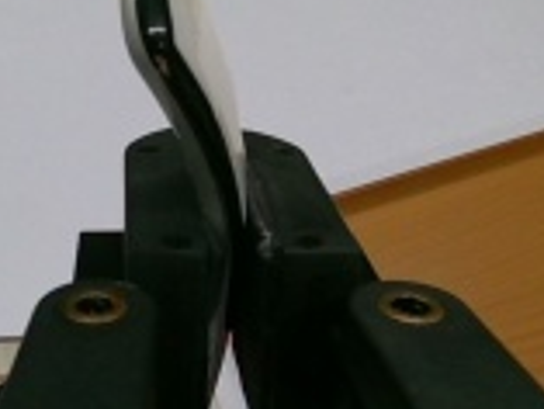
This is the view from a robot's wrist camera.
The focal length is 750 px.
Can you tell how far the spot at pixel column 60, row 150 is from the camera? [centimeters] 34.7
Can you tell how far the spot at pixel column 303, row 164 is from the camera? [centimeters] 10.7
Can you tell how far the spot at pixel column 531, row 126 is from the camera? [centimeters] 41.3
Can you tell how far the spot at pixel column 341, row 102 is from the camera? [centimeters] 39.9
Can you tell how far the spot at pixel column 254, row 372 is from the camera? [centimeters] 9.1
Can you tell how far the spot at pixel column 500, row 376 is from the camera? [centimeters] 6.9
